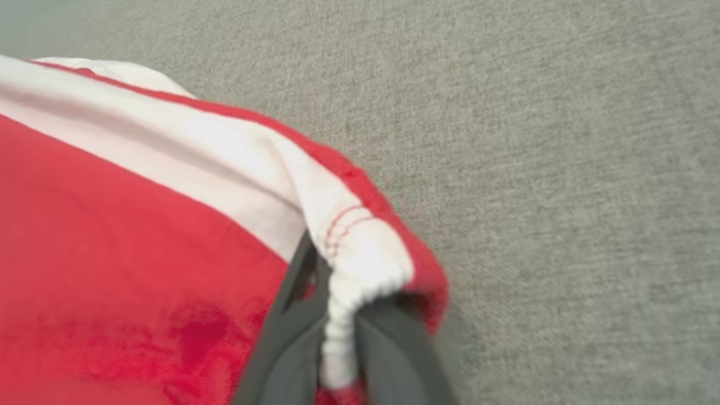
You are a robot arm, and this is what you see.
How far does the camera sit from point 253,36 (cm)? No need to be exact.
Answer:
19 centimeters
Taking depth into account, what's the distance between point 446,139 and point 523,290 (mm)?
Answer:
44 millimeters
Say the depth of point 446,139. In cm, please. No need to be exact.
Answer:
13 centimeters
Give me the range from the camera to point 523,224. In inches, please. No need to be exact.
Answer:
4 inches
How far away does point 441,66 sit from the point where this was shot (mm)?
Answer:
146 millimeters
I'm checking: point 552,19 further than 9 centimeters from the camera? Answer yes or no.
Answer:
Yes
